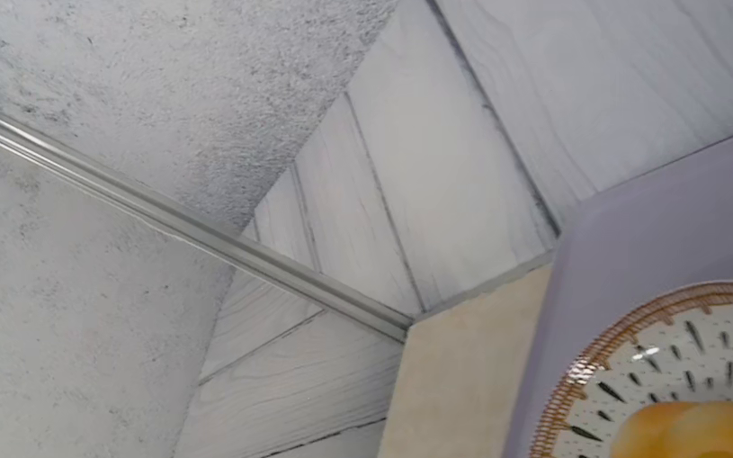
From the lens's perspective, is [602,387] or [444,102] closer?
[602,387]

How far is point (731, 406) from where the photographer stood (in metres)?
0.370

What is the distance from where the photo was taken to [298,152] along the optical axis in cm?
66.4

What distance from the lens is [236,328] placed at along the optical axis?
76.4cm

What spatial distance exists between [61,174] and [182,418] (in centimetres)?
33.8

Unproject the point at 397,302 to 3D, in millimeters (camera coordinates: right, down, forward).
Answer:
(28, 85, 764)

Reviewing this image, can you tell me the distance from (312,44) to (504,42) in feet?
0.532

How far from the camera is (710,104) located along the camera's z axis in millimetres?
480

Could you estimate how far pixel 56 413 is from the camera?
0.633 m

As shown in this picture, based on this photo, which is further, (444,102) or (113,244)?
(113,244)

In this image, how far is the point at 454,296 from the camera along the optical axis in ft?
2.354

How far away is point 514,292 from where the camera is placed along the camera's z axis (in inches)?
25.38

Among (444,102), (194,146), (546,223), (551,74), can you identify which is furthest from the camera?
(194,146)

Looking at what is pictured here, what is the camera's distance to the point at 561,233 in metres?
0.602

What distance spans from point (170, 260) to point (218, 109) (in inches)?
8.82

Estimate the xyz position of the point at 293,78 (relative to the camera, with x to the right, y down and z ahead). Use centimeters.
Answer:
(-7.4, -13.3, 59.4)

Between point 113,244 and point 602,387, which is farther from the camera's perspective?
point 113,244

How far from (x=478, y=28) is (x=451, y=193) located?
16.1cm

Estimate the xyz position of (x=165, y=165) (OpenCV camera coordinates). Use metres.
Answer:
(-0.249, -0.074, 0.722)

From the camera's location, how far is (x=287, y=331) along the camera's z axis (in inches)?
30.77

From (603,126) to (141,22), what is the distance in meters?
0.404

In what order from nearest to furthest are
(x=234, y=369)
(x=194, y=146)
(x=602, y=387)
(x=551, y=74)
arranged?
(x=602, y=387), (x=551, y=74), (x=194, y=146), (x=234, y=369)

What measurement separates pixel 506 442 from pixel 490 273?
17.7 centimetres
